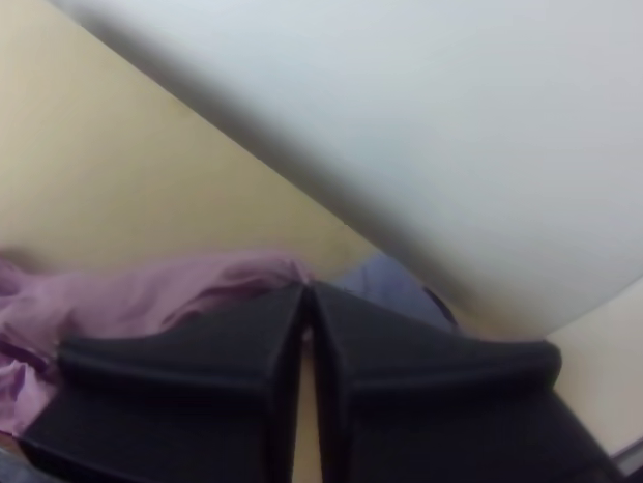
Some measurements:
Operator: Say which is nearer to the lens: point <576, 314> or point <568, 116>.
Robot: Out of point <576, 314> and point <568, 116>, closest to the camera is point <568, 116>.
Operator: Is the distance from the camera to point <611, 246> greater than the distance to point <502, 65>? Reply YES or NO.
Robot: YES
Operator: How far into the scene is point <539, 331>, counting from the camera (mm)?
Robot: Along the camera's viewing axis, point <539, 331> is 761 millimetres out.
Operator: Give me the depth of point <386, 15>. In mm, please.
Robot: Point <386, 15> appears at a camera distance of 441 millimetres.
Operator: Could you check if point <103, 62> is closer to the camera than 300 millimetres? Reply YES or NO.
Robot: NO
Operator: distance from point <576, 314> to point <539, 331> (mm)?
Robot: The 3D distance between point <576, 314> and point <539, 331> comes to 111 millimetres.
